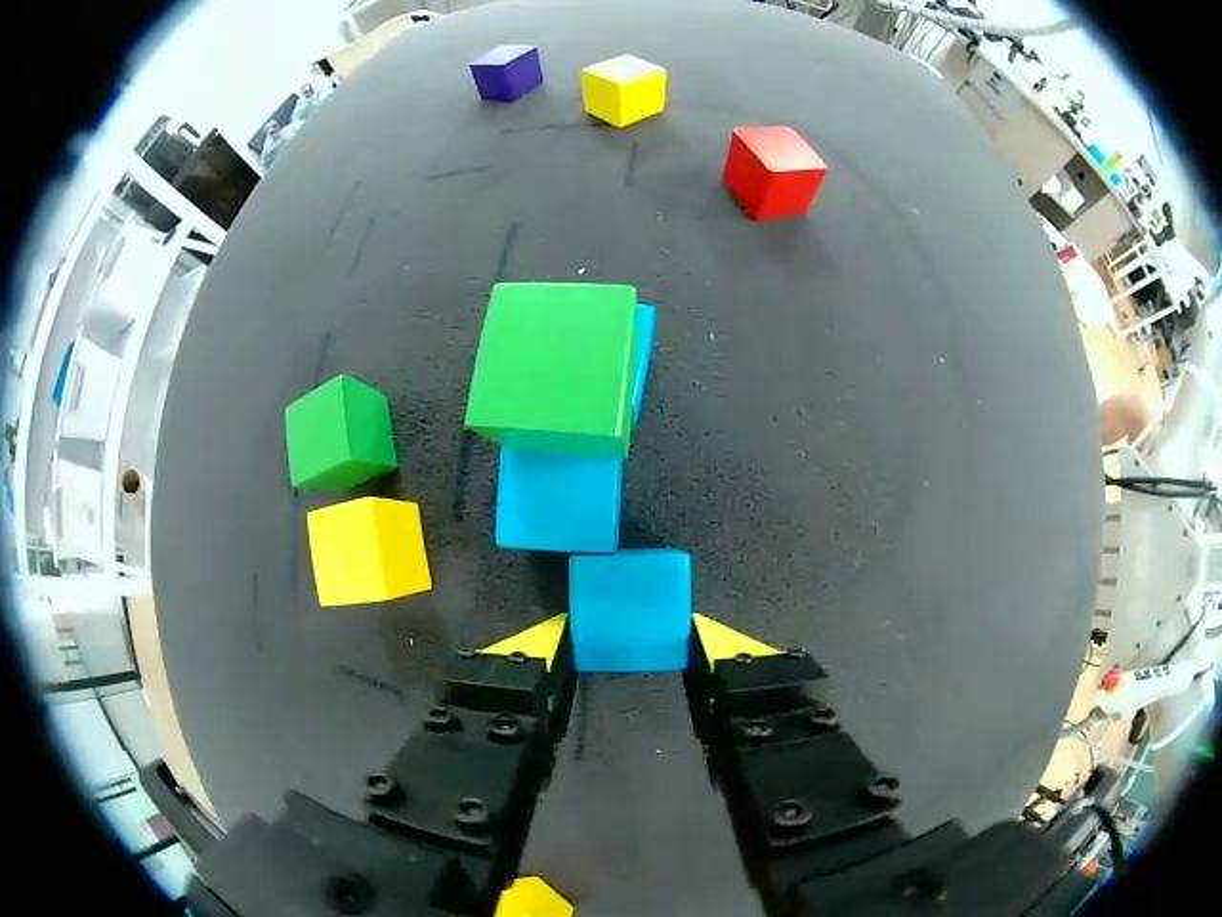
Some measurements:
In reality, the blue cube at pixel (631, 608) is 31 mm wide.
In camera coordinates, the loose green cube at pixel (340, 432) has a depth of 100 mm.
